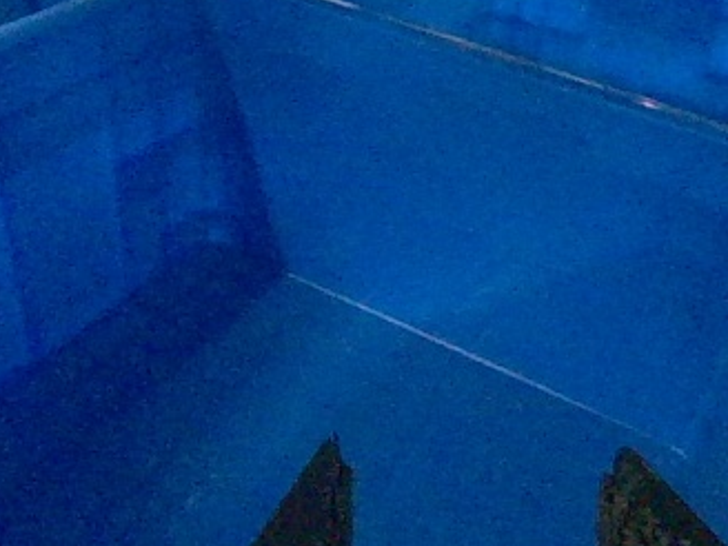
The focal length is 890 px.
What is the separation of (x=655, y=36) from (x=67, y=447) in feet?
1.974

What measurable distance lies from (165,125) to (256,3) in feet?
0.251

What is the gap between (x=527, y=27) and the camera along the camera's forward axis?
81.2 centimetres

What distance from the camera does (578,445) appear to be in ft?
1.389

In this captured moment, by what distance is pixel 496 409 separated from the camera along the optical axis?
1.440ft

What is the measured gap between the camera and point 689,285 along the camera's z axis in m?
0.381

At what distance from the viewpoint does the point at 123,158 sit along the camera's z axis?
43.1 centimetres

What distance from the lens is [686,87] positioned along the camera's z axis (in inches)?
30.26

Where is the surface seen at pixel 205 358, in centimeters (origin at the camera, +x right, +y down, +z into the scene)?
(-7.9, 4.3, 44.9)

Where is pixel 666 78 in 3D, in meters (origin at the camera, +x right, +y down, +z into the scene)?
(0.266, -0.171, 0.773)

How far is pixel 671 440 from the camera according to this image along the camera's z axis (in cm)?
42.1

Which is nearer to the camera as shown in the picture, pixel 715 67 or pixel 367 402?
pixel 367 402

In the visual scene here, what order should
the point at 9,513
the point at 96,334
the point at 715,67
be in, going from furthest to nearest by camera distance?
the point at 715,67 → the point at 96,334 → the point at 9,513

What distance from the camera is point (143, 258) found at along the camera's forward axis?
47.7cm

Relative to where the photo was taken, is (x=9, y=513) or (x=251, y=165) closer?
(x=9, y=513)

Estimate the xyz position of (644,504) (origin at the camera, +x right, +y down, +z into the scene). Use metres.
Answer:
(0.027, 0.022, 0.085)

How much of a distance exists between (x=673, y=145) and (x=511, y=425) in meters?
0.156

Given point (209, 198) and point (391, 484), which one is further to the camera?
point (209, 198)

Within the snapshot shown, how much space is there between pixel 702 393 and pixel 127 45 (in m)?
0.305

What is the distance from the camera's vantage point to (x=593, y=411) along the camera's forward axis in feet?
1.444

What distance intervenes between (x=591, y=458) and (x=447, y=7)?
0.444 m

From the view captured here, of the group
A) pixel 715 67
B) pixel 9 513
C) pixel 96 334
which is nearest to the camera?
pixel 9 513

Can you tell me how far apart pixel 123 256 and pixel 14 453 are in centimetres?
11.6
